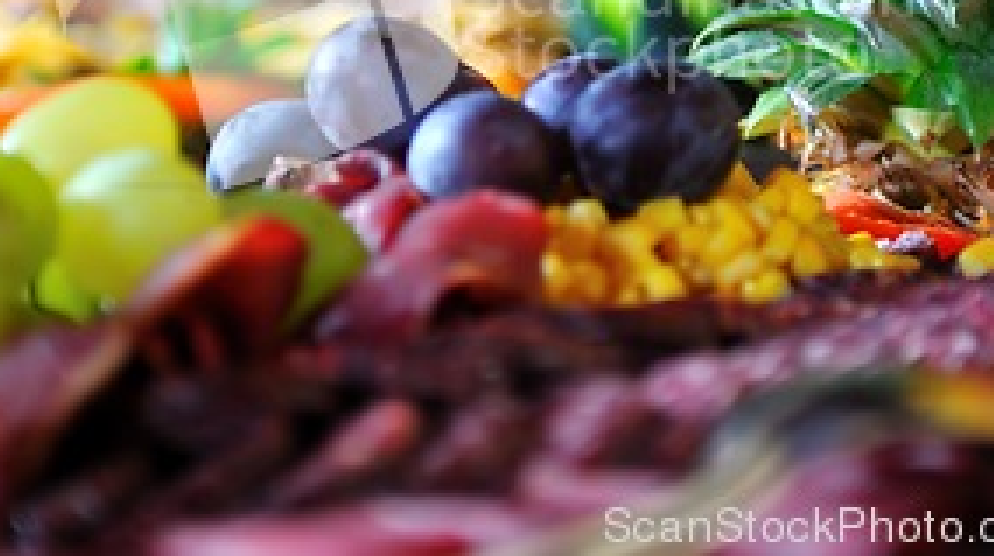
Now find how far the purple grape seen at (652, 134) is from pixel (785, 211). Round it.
Roughly 2 cm.
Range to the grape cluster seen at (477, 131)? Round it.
Close to 42 cm.
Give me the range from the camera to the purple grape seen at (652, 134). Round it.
Estimated at 42 cm.
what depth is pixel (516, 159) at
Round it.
Roughly 42 cm from the viewpoint.
